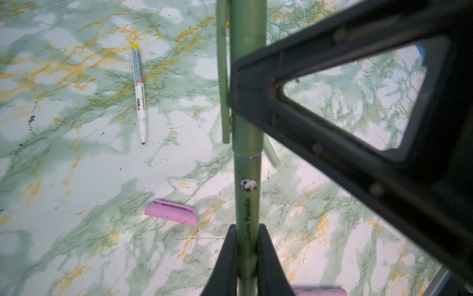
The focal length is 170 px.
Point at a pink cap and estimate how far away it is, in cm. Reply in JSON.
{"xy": [160, 209], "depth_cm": 18.8}
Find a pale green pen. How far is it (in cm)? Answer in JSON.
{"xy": [245, 12], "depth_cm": 5.1}
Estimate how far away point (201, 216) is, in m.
0.208
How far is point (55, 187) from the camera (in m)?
0.175
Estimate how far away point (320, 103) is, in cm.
30.6
